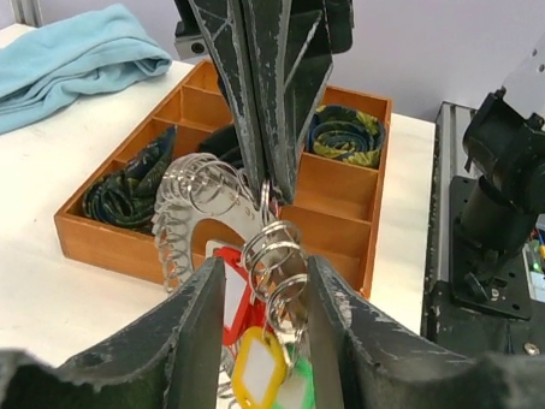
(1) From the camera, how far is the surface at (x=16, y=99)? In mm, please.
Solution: 556 mm from the camera.
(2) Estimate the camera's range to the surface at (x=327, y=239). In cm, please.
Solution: 43.3 cm or so.
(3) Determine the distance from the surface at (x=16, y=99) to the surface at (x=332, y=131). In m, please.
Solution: I'd say 0.377 m.
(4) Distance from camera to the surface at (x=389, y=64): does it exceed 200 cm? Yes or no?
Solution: no
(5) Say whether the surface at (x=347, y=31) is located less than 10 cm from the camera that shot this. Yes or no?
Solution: no
